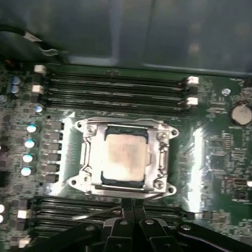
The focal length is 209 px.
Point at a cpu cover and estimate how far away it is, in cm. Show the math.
Position in the image: (163, 153)
Endpoints: (119, 197), (122, 119)
Apparent size = √((122 - 119)² + (197 - 119)²) = 78 px
Real size ≈ 7.5 cm
Distance = focal length × real size / apparent size = 209 × 7.5 / 78 = 20.1 cm
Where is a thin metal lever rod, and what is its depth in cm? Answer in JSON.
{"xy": [94, 214], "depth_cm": 19.6}
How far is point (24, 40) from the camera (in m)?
0.180
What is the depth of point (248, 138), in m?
0.207
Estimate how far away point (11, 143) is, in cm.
20.5
